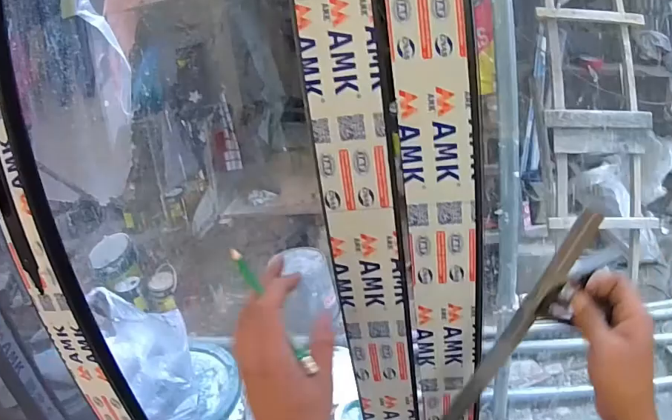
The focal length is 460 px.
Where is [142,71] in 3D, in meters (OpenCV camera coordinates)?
(-0.962, -0.690, 2.030)

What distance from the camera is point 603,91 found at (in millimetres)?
2155

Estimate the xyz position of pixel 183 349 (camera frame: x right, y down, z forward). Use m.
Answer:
(-0.275, 0.241, 0.750)

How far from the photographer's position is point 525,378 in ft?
4.99

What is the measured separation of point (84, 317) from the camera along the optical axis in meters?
0.43

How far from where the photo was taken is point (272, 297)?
1.172 ft

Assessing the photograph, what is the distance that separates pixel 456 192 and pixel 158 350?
61.8 cm

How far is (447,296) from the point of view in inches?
16.89

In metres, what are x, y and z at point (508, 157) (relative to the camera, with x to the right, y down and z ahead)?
(0.394, -0.126, 0.994)

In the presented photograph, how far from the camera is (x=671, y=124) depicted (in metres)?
2.69

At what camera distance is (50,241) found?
39.1 cm

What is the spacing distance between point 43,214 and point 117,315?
41.4cm

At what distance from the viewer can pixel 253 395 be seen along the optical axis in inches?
14.09

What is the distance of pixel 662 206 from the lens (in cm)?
234.6

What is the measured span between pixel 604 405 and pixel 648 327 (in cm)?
7.6
